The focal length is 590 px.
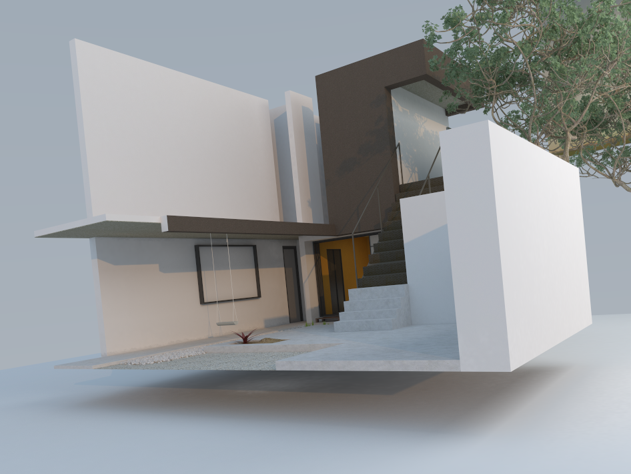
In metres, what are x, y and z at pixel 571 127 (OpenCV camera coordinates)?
(4.69, -1.98, 11.12)

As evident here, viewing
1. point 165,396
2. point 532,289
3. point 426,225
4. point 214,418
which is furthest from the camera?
point 426,225

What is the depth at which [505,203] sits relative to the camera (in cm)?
584

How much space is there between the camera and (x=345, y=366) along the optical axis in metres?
6.47

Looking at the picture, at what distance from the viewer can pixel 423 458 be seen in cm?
506

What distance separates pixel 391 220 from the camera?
41.1ft

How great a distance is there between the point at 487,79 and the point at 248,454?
779 centimetres

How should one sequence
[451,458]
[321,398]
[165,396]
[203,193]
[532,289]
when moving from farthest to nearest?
[203,193], [165,396], [321,398], [532,289], [451,458]

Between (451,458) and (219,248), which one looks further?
(219,248)

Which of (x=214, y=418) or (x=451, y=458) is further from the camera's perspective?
(x=214, y=418)

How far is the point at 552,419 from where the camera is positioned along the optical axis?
19.7ft

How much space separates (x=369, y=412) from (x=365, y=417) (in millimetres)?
236

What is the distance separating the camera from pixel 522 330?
5885mm

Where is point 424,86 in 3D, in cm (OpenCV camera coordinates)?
(251, -344, 1402)

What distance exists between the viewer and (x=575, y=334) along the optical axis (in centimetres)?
1280

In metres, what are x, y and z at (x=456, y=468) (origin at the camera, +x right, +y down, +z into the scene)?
(1.17, 1.91, 4.72)

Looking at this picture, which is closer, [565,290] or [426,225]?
[565,290]

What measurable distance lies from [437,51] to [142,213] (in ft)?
23.7

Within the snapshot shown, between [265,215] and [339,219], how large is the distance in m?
2.15

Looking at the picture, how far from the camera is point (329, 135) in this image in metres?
14.0

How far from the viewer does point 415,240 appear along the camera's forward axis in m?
10.4

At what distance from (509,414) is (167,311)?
7.56 m

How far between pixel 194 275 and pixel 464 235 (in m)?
8.05
